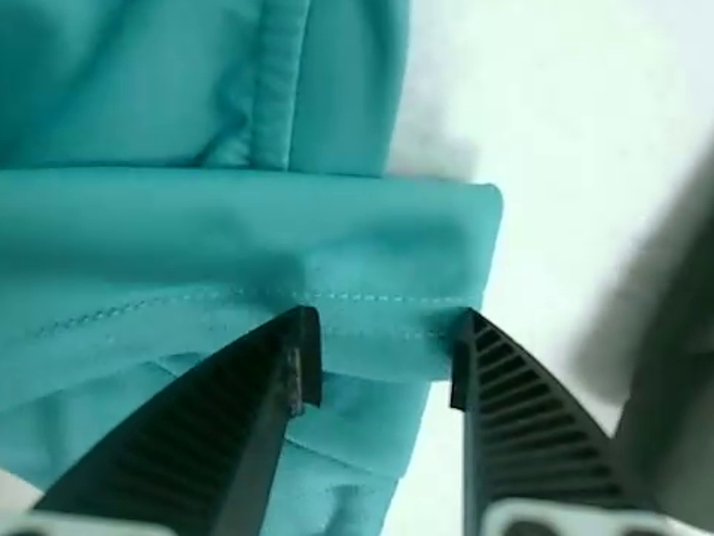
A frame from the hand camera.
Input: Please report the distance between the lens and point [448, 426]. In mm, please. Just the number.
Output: 161
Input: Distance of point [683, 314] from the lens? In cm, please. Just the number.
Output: 12.7
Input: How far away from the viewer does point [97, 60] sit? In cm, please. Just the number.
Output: 11.4
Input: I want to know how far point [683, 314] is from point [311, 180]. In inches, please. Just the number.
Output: 2.9
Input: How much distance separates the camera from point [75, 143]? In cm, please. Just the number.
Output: 12.1
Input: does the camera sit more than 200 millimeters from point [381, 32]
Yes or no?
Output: no
